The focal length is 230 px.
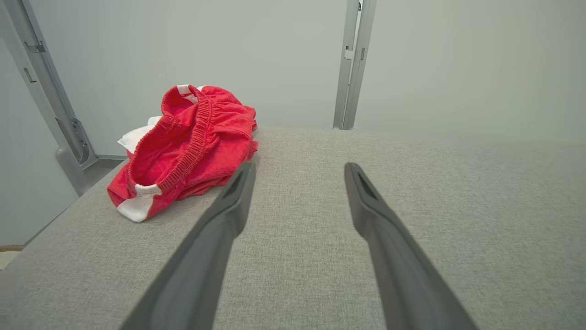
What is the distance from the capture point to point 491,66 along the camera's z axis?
662 mm

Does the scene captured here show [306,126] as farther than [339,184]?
Yes

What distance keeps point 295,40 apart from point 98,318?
0.708 meters

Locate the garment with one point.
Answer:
[187,146]

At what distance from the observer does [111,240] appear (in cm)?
22.9

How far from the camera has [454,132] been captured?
0.769 metres

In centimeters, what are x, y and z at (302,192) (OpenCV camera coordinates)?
(1.3, 4.4, 28.7)

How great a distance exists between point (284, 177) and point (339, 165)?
0.087m

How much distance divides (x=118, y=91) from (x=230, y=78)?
1.362ft

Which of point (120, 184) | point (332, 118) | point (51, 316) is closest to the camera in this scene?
point (51, 316)

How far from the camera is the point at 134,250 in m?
0.219

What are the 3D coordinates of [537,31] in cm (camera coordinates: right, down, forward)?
(71.6, -36.8, 60.4)

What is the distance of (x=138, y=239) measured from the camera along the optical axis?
0.229m

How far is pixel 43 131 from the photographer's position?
1.815 feet

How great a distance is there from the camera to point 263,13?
0.631 metres

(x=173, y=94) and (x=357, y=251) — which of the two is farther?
(x=173, y=94)

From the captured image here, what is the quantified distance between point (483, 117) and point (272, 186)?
0.833 m

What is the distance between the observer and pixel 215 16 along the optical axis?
64.0cm
